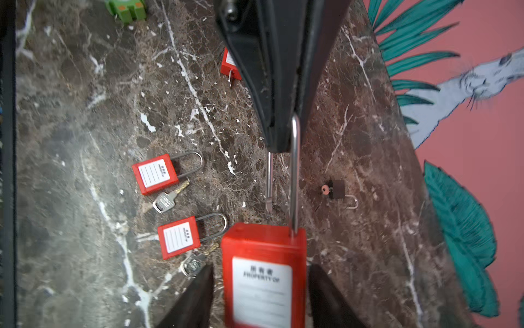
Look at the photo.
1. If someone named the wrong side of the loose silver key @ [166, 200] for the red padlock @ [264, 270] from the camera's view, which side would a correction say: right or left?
Right.
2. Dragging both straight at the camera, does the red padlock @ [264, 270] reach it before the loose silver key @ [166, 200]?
Yes.
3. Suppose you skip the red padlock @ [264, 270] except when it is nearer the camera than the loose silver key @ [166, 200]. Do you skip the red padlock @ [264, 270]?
No.
